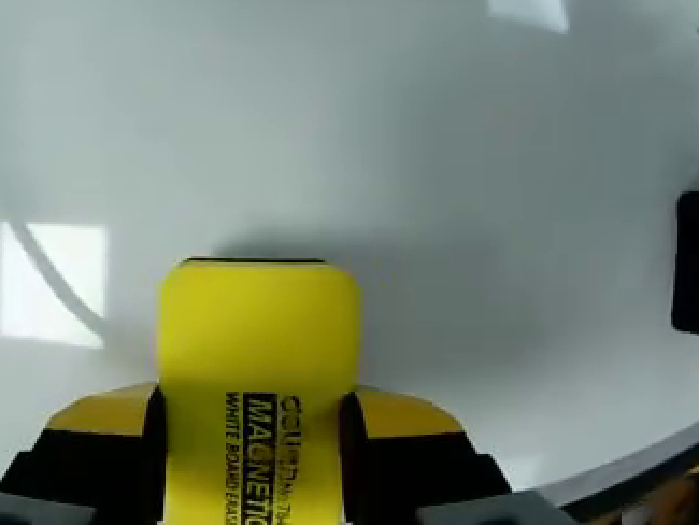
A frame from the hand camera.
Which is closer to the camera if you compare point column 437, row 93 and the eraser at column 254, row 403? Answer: The eraser at column 254, row 403.
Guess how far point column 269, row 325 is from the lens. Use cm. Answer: Roughly 10.3 centimeters.
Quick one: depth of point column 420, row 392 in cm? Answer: Roughly 16.5 centimeters.
